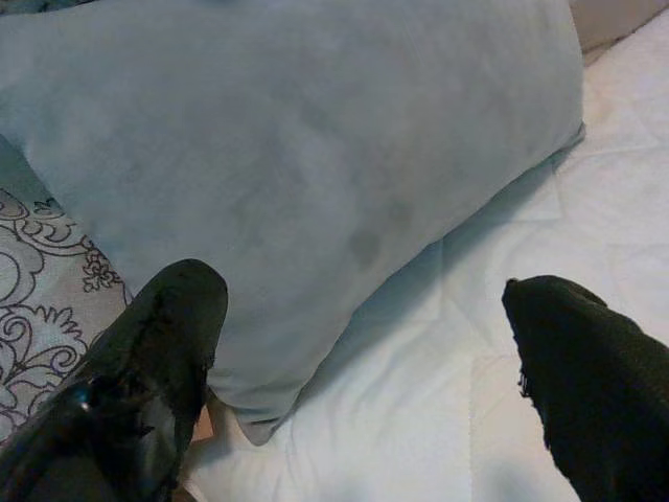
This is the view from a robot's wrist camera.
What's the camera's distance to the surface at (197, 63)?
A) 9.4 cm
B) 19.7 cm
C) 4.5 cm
B
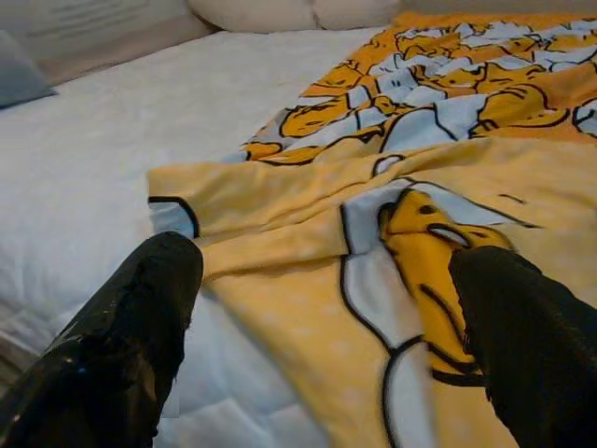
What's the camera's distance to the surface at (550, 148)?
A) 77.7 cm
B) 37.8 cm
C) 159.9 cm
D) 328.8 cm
B
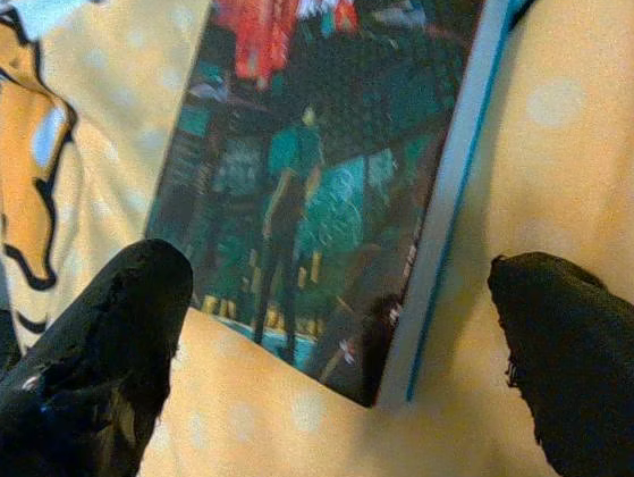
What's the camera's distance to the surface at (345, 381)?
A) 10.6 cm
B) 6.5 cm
A
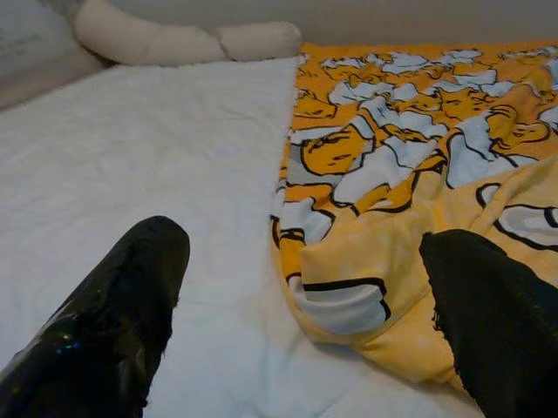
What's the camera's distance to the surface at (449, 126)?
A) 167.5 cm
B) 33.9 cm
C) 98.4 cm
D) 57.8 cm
D
